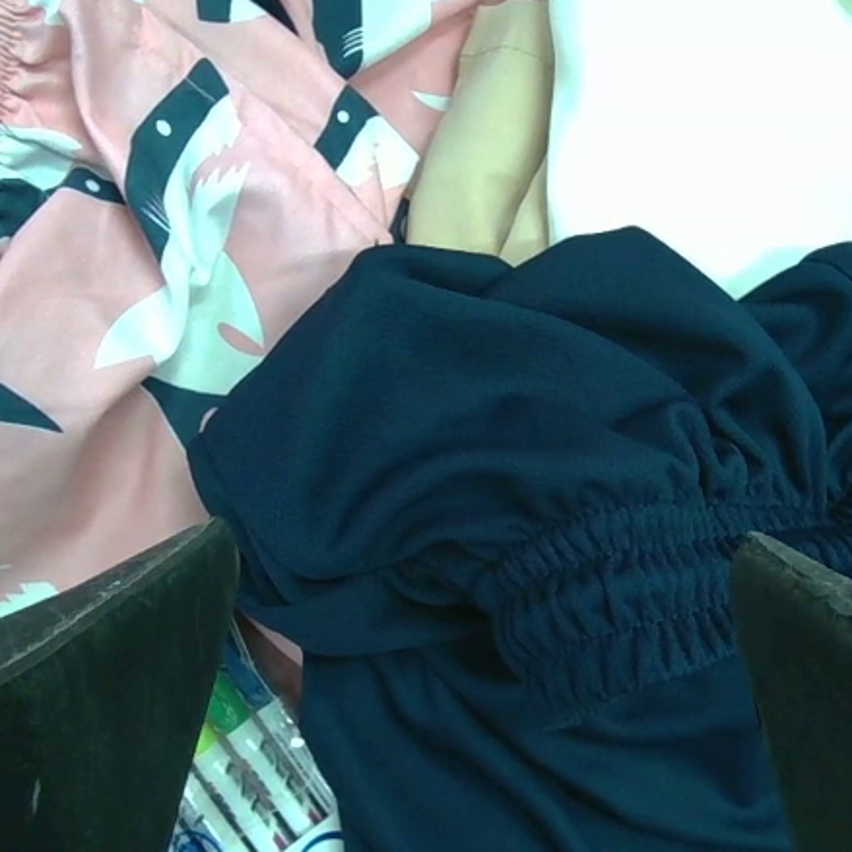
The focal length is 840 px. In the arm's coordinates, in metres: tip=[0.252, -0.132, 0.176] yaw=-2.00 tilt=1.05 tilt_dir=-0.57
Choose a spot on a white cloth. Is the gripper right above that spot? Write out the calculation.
White cloth: pixel (769, 101)
Going straight down, the gripper lands at: (416, 550)
Offset right in the image ≈ 0.125 m
Offset up in the image ≈ 0.156 m
Image right, in the arm's axes = (cos(yaw), sin(yaw)) = (cos(-2.00), sin(-2.00)) = (-0.416, -0.909)
Image up, in the arm's axes = (-sin(yaw), cos(yaw)) = (0.909, -0.416)
Move = offset right × image right + offset up × image up = 0.125 × (-0.416, -0.909) + 0.156 × (0.909, -0.416) = (0.090, -0.179) m
Target = tip + move = (0.252, -0.132) + (0.090, -0.179) = (0.342, -0.311) m
Distance to move = √(0.090² + (-0.179)²) = 0.200 m
Lined up (within 0.02 m)? 0.200 ≥ 0.02, so no
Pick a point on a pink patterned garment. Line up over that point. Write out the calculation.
Pink patterned garment: pixel (43, 171)
Going straight down, the gripper lands at: (416, 550)
Offset right in the image ≈ -0.106 m
Offset up in the image ≈ 0.109 m
Image right, in the arm's axes = (cos(yaw), sin(yaw)) = (cos(-2.00), sin(-2.00)) = (-0.416, -0.909)
Image up, in the arm's axes = (-sin(yaw), cos(yaw)) = (0.909, -0.416)
Move = offset right × image right + offset up × image up = -0.106 × (-0.416, -0.909) + 0.109 × (0.909, -0.416) = (0.143, 0.051) m
Target = tip + move = (0.252, -0.132) + (0.143, 0.051) = (0.395, -0.081) m
Distance to move = √(0.143² + 0.051²) = 0.152 m
Lined up before moving (within 0.02 m)? 0.152 ≥ 0.02, so no
